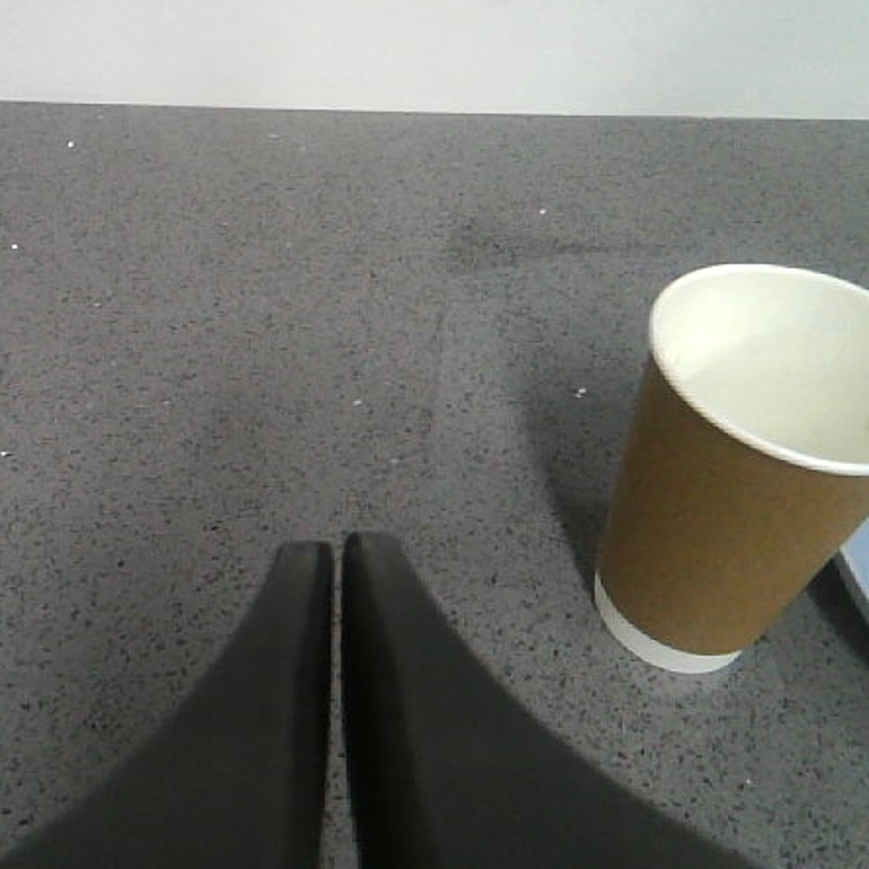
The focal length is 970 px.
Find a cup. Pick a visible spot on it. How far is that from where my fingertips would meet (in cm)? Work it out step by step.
Where the fingertips would meet: pixel (334, 597), depth: about 12.0 cm
Cup: pixel (793, 394), depth: about 33.1 cm
Forward = object depth - fingertip depth = 33.1 - 12.0 = 21.1 cm
Right of the fingertips: about 15.6 cm
Down from the fingertips: about -1.7 cm
Distance = sqrt(forward^2 + right^2 + down^2) = sqrt(21.1^2 + 15.6^2 + (-1.7)^2) = 26.3 cm
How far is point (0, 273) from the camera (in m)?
0.49
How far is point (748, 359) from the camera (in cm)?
33.1
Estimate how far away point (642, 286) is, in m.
0.52
